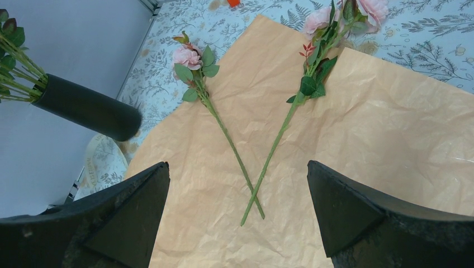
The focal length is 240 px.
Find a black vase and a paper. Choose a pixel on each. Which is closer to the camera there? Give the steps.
Black vase: at (68, 100), depth ≈ 49.1 cm
Paper: at (385, 130), depth ≈ 32.8 cm
Comparison: 32.8 < 49.1
Closer to the camera: paper
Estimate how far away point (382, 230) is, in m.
0.07
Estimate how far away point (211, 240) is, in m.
0.43
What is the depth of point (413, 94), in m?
0.32
